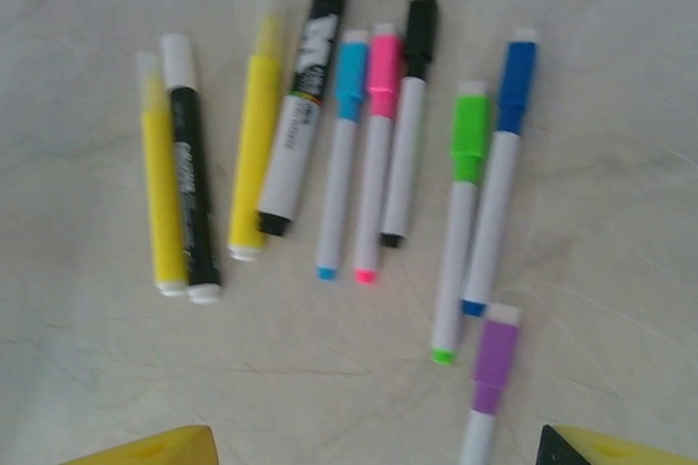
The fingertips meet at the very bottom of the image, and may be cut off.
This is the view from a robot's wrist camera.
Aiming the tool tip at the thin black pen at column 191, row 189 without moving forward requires 9.2 cm to the left and 0.7 cm up.
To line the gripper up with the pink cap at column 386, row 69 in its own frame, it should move 0.4 cm to the right and 6.2 cm up.
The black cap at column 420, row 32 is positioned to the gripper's right.
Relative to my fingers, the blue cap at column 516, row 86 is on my right.
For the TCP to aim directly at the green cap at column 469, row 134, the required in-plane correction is 3.7 cm to the right and 4.0 cm up.
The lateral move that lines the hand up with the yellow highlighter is 11.2 cm to the left.
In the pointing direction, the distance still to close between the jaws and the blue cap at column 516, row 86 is 12.6 cm.
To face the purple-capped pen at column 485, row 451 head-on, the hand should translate 4.3 cm to the right and 6.9 cm down.
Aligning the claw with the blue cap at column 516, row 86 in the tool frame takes 5.4 cm to the right and 5.7 cm up.
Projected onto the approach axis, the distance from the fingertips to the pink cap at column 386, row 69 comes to 15.1 cm.
